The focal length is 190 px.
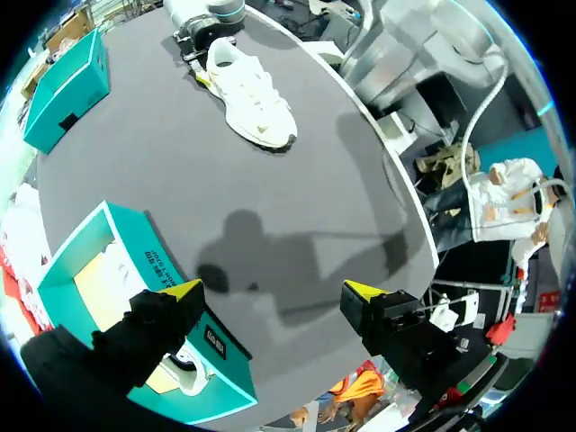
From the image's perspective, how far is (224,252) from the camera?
1.112 feet

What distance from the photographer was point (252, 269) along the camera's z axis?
0.349 meters

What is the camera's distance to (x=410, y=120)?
2.741 feet

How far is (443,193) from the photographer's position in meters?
0.848

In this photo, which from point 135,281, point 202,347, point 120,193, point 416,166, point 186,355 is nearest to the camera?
point 202,347

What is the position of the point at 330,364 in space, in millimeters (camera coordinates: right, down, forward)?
(130, 391, 366)

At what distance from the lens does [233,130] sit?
1.210ft

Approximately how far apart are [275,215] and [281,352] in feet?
0.998

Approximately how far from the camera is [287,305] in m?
0.358

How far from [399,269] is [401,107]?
0.980 meters

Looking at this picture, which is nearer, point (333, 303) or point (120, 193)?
point (120, 193)

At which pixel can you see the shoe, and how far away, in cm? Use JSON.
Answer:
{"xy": [252, 90], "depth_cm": 29.6}

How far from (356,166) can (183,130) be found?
41.4 cm

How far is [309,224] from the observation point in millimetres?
388

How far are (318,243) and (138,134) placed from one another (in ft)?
1.537

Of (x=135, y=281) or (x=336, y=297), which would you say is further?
(x=336, y=297)

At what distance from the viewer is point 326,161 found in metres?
0.417

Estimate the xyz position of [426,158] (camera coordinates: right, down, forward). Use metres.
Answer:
(1.463, -0.554, 1.442)
